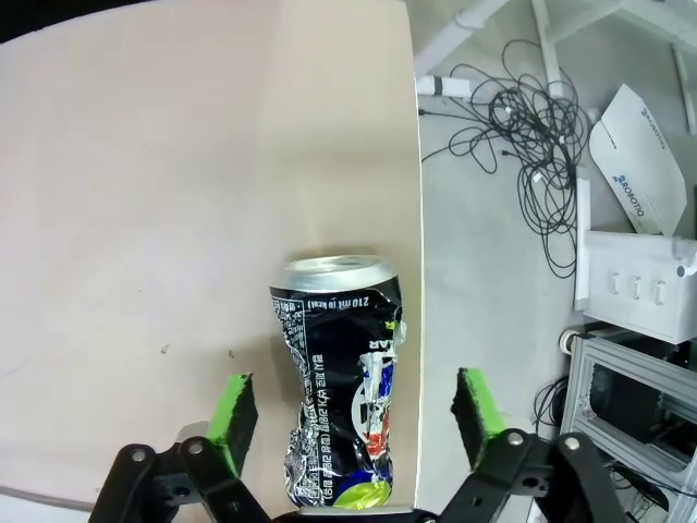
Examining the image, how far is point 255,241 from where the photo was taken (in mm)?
178

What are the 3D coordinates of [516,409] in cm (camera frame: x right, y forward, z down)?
(58.3, 121.4, 47.9)

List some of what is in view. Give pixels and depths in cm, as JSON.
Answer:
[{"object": "dented dark can", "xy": [339, 381], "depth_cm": 14.6}]

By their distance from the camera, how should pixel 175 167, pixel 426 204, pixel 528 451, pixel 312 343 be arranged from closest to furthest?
1. pixel 528 451
2. pixel 312 343
3. pixel 175 167
4. pixel 426 204

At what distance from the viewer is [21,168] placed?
0.15m

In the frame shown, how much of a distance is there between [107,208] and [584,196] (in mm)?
1377

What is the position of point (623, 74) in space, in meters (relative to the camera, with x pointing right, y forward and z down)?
(1.126, 1.171, -0.802)

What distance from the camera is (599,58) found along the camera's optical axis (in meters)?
1.14

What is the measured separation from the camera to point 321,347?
5.64 inches

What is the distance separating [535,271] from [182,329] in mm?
1204

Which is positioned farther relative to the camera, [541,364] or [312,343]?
[541,364]

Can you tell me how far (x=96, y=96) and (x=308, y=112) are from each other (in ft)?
0.36

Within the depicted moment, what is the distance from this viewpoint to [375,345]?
14.4 cm

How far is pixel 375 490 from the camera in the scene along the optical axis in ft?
0.49

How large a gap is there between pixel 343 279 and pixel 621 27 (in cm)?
188.9

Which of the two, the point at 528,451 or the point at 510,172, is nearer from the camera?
the point at 528,451

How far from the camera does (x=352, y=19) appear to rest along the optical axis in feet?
0.56

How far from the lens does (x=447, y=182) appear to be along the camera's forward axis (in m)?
1.08
